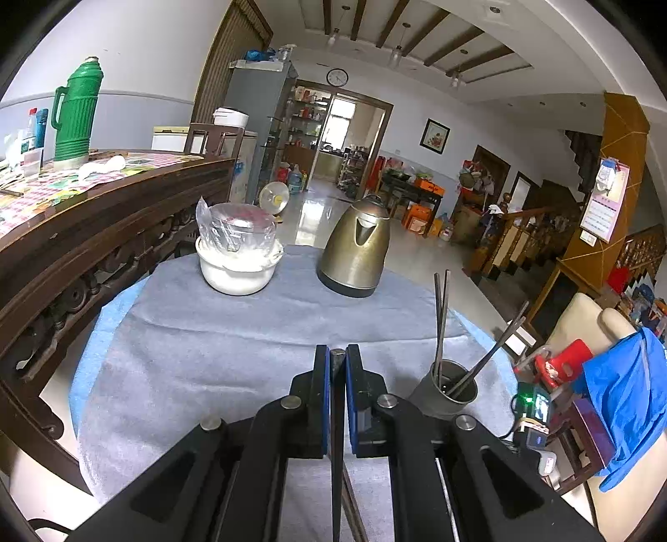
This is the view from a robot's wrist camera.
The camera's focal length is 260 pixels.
Prompt: Depth reading at the white bowl at (237, 275) in meters?
Response: About 0.44 m

Prompt: What depth does the camera see the point at (327, 183) at in meters?
Response: About 4.67 m

Prompt: Quick one: depth of the brass-coloured kettle in meters?
Response: About 0.55 m

Prompt: Tell me how far into the scene the point at (247, 175) sits, measured from the camera. I need it in meters.
Response: About 2.36 m

